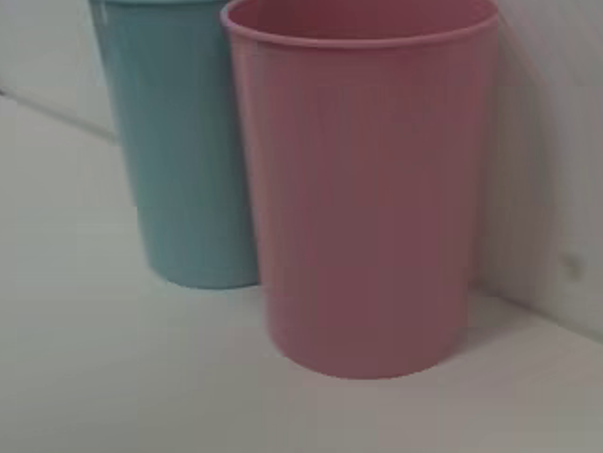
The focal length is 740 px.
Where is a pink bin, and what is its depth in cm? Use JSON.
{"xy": [365, 141], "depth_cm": 40.3}
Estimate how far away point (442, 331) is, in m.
0.503
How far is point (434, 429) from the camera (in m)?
0.459
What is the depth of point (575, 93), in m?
0.462
